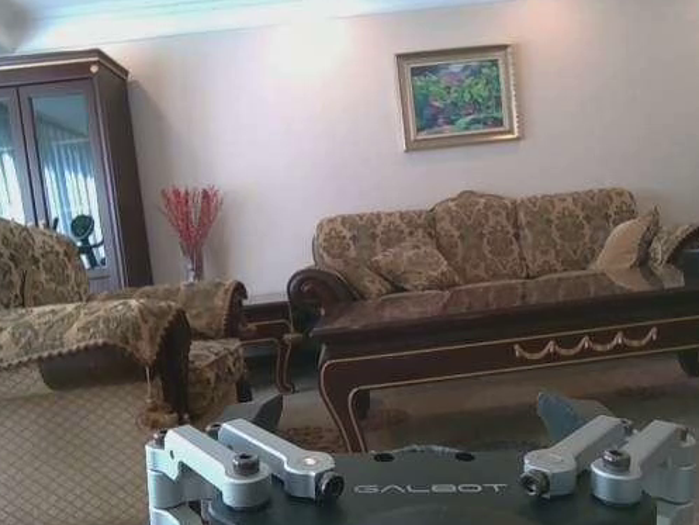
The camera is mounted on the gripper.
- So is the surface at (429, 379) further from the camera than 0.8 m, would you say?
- Yes
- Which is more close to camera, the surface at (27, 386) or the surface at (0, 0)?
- The surface at (27, 386)
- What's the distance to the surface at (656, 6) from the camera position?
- Approx. 3.76 m
